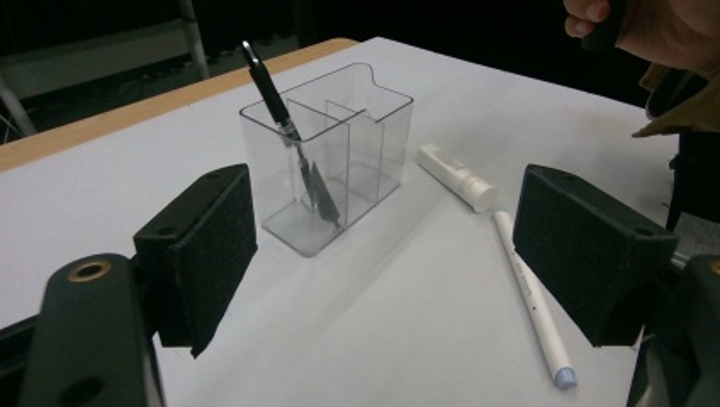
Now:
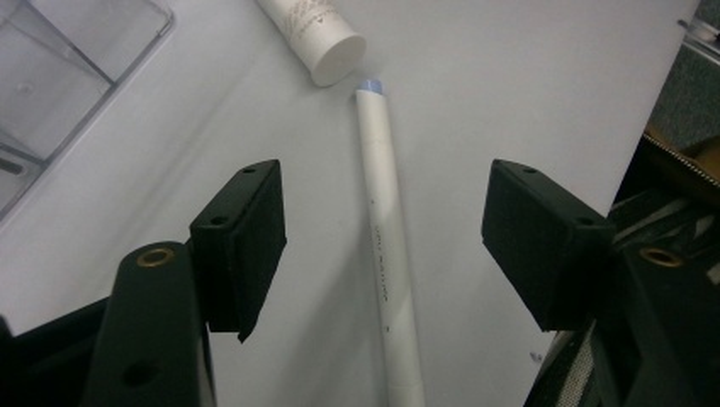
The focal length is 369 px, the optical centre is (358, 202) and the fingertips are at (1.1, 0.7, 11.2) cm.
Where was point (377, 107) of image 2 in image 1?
[508, 217]
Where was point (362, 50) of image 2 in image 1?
[496, 195]
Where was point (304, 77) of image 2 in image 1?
[465, 209]
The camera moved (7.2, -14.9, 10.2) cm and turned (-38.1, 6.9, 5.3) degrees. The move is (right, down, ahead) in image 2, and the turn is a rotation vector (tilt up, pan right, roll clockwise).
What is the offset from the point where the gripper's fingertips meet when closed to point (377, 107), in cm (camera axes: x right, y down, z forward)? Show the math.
Same point in image 1: (508, 217)
Lens distortion: small
Without the rotation = (508, 217) rotated by (38.1, -6.9, -5.3) degrees = (474, -74)
Shift in y = -74 − 107 = -181 px
Pixels from centre = -74 − 202 = -276 px
Depth = (focal length × move down − pixels from centre × move ahead) ÷ shift = (369 × (-14.9) − (-276) × 10.2) ÷ (-181) = (-5498.1 − (-2815.2)) ÷ (-181) = -2682.9 ÷ (-181) = 14.8 cm
Right of the camera = (x − centre x) × depth ÷ focal length = (377 − 358) × 14.8 ÷ 369 = 0.8 cm
Down from the camera = (y − centre y) × depth ÷ focal length = (107 − 202) × 14.8 ÷ 369 = -3.8 cm
Offset = (right, down, depth) − fingertips = (0.8, -3.8, 14.8) − (1.1, 0.7, 11.2) = (-0.3, -4.5, 3.6) cm
Is that point where the fingertips would close? no
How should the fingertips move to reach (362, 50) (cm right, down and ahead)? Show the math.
Same point in image 1: (496, 195)
Lens distortion: small
Without the rotation = (496, 195) rotated by (38.1, -6.9, -5.3) degrees = (463, -108)
Shift in y = -108 − 50 = -158 px
Pixels from centre = -108 − 202 = -310 px
Depth = (focal length × move down − pixels from centre × move ahead) ÷ shift = (369 × (-14.9) − (-310) × 10.2) ÷ (-158) = (-5498.1 − (-3162)) ÷ (-158) = -2336.1 ÷ (-158) = 14.8 cm
Right of the camera = (x − centre x) × depth ÷ focal length = (362 − 358) × 14.8 ÷ 369 = 0.2 cm
Down from the camera = (y − centre y) × depth ÷ focal length = (50 − 202) × 14.8 ÷ 369 = -6.1 cm
Offset = (right, down, depth) − fingertips = (0.2, -6.1, 14.8) − (1.1, 0.7, 11.2) = (-0.9, -6.8, 3.6) cm
Is that point where the fingertips would close? no
